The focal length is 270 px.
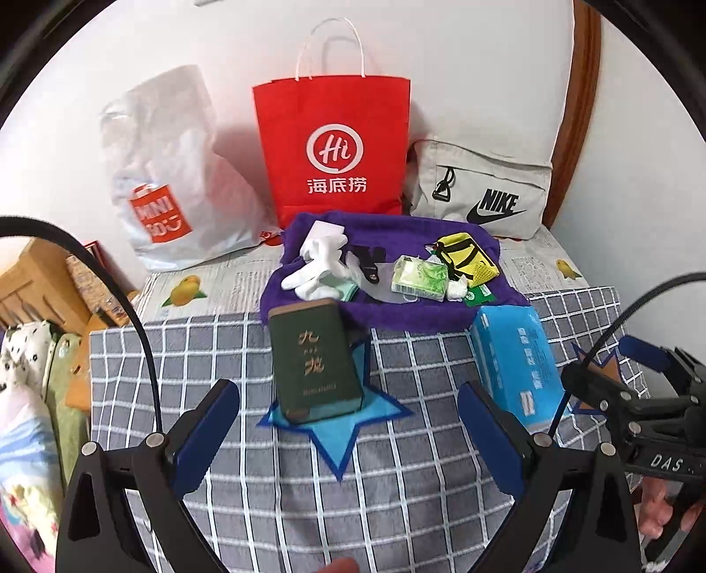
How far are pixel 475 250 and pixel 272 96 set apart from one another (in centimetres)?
39.7

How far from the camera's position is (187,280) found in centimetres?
40.6

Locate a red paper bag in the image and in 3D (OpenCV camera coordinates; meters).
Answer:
(336,149), at (-0.019, -0.238, 0.363)

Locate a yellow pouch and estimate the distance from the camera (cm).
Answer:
(468,257), 39.9 cm

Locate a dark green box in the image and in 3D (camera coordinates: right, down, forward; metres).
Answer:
[316, 366], at (-0.031, 0.057, 0.253)

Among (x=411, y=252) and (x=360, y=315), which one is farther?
(x=411, y=252)

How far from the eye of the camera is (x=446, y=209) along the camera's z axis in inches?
17.44

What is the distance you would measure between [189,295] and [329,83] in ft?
1.27

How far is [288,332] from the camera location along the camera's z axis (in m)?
0.28

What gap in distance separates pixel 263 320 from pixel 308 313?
0.201 ft

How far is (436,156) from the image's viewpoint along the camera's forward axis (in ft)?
1.34

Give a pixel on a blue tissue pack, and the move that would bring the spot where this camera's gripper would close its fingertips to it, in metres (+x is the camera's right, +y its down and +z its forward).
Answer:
(516, 366), offset (0.186, 0.032, 0.122)

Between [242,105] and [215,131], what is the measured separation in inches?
5.28

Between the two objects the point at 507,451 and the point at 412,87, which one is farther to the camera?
the point at 412,87

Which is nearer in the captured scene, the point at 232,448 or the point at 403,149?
the point at 232,448

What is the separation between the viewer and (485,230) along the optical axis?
0.47 m

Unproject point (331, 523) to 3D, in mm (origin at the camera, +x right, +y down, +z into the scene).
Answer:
(-17, 216, 205)

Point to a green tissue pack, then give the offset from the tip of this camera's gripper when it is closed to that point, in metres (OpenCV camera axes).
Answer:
(419, 277), offset (0.096, -0.074, 0.225)

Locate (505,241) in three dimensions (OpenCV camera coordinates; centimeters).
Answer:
(32.7, -13.4, 48.5)

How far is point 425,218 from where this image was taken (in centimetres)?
45.5

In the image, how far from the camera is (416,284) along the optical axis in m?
0.35

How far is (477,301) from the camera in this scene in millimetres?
370

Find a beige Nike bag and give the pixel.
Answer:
(481, 189)
